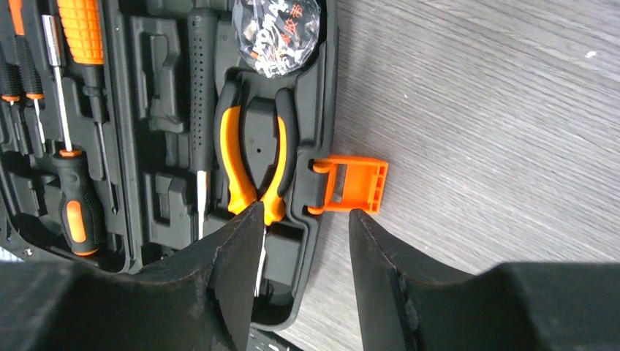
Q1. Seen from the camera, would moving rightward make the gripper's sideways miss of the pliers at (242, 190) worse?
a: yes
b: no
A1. a

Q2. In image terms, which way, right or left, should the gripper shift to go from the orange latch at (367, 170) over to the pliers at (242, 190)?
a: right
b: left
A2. b

